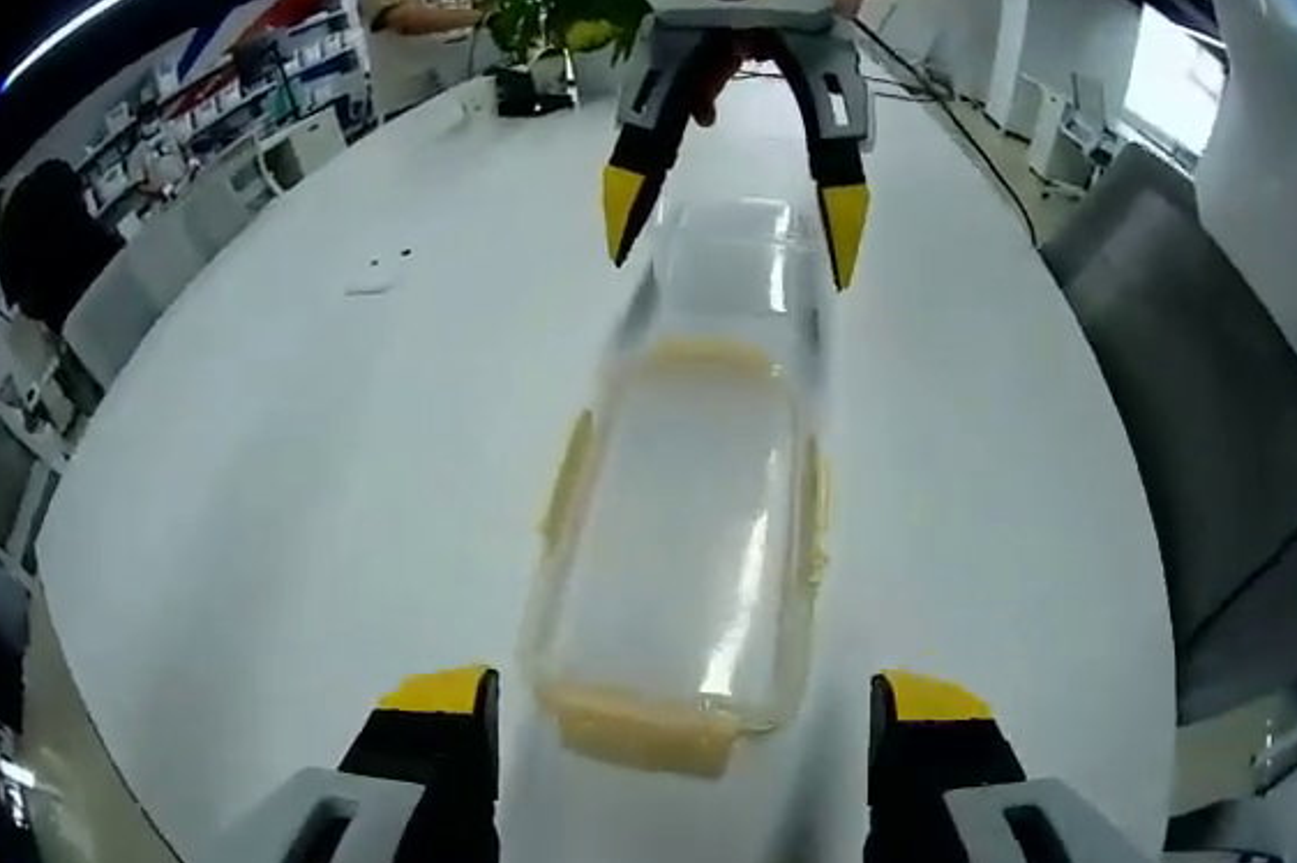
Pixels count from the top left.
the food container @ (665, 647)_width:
4.9in
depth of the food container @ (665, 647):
7.1in
